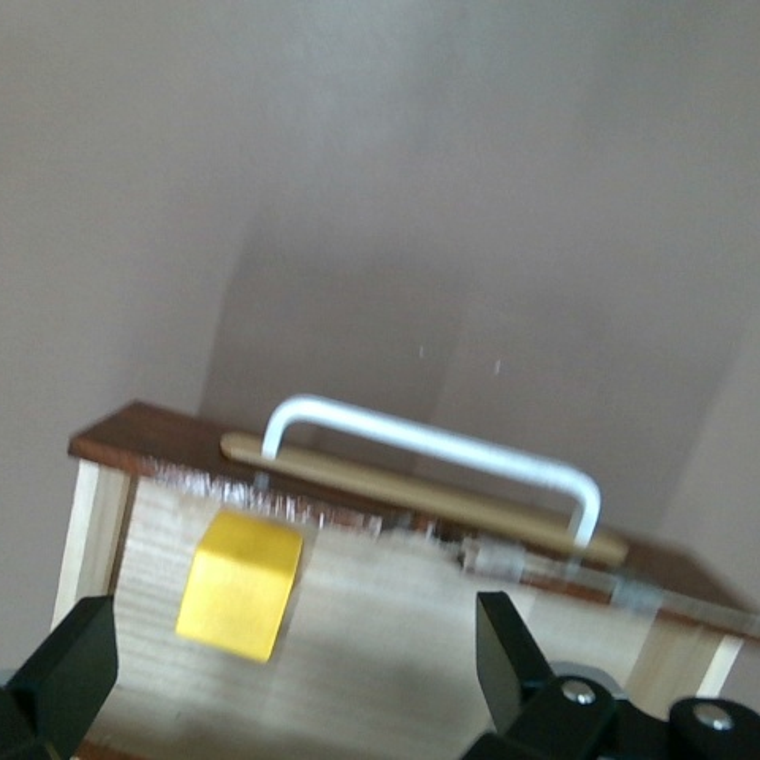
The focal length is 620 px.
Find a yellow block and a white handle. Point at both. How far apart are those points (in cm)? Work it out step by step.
Yellow block: at (246, 558), depth ~ 30.0 cm
White handle: at (433, 442), depth ~ 29.5 cm
Offset in the image plane ~ 10.7 cm
Depth offset = 30.0 - 29.5 = 0.5 cm
Total distance = sqrt(offset in the image plane**2 + depth offset**2) = sqrt(10.7**2 + 0.5**2) = 10.7 cm
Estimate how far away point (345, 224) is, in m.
0.420
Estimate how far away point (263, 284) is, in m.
0.431
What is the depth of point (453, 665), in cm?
35.4
